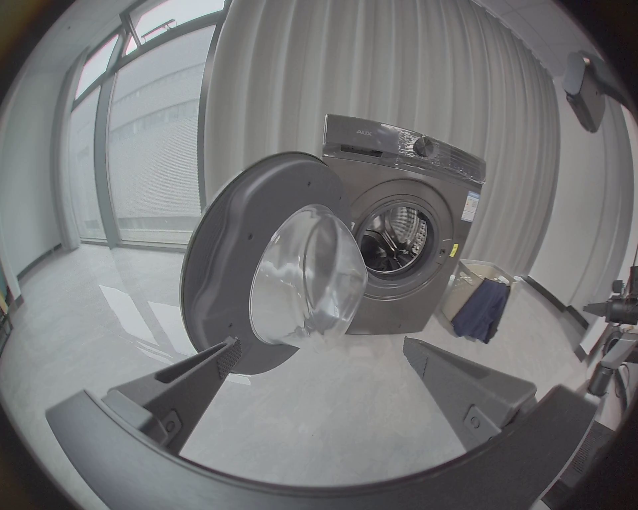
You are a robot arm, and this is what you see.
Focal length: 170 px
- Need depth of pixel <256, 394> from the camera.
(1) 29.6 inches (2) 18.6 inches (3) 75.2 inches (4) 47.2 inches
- 2
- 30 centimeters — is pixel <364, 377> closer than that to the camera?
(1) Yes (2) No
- 2
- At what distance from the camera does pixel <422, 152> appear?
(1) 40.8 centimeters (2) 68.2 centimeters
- 1
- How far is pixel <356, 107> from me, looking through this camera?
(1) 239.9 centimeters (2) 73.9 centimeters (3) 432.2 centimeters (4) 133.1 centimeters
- 2
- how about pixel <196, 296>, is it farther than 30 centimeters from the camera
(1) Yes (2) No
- 2
